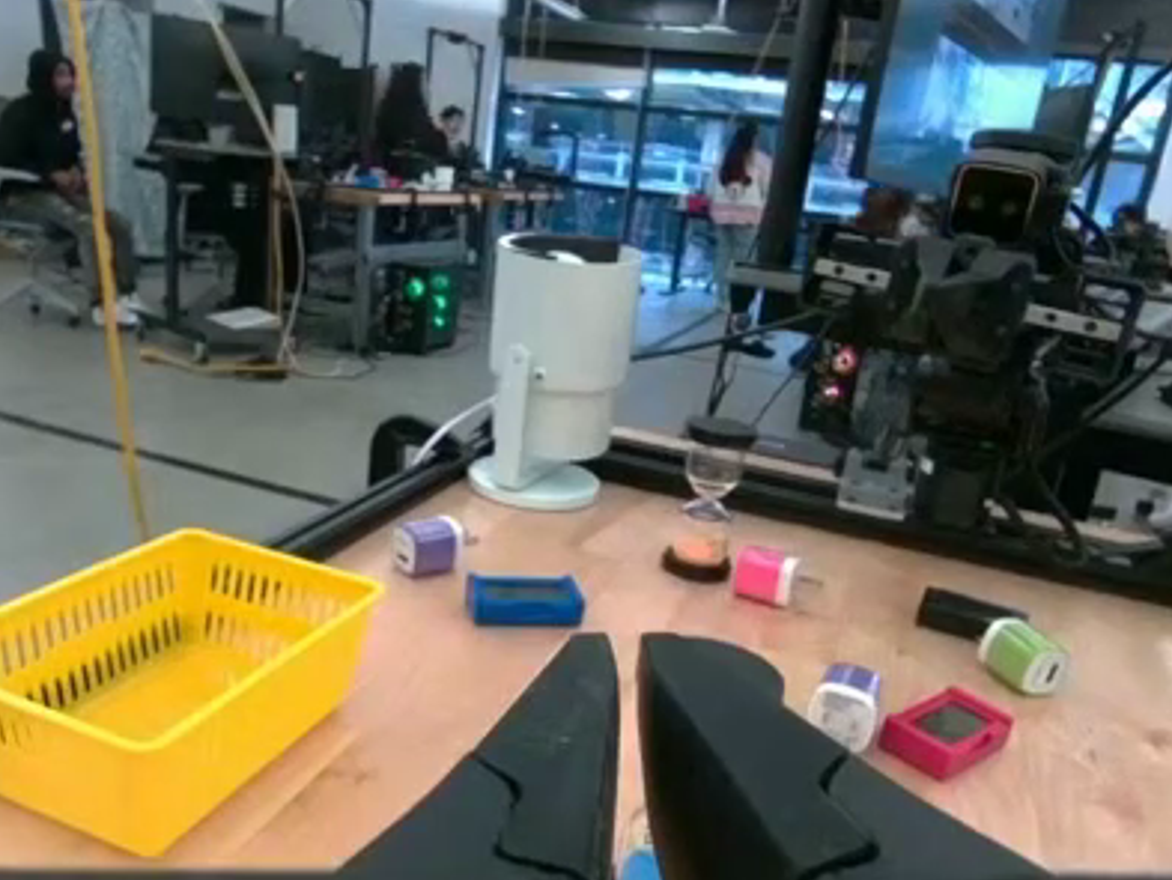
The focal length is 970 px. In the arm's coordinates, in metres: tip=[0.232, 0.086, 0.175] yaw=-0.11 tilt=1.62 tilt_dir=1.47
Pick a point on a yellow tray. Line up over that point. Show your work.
Yellow tray: pixel (126, 690)
Spot straight below the gripper: below the image
Error right in the image ≈ -0.170 m
Error up in the image ≈ 0.275 m
Image right, in the arm's axes = (cos(yaw), sin(yaw)) = (cos(-0.11), sin(-0.11)) = (0.994, -0.110)
Image up, in the arm's axes = (-sin(yaw), cos(yaw)) = (0.110, 0.994)
Move = error right × image right + error up × image up = -0.170 × (0.994, -0.110) + 0.275 × (0.110, 0.994) = (-0.139, 0.292) m
Target = tip + move = (0.232, 0.086) + (-0.139, 0.292) = (0.093, 0.378) m
Distance to move = √((-0.139)² + 0.292²) = 0.323 m
Lined up before the move (within 0.02 m)? 0.323 ≥ 0.02, so no
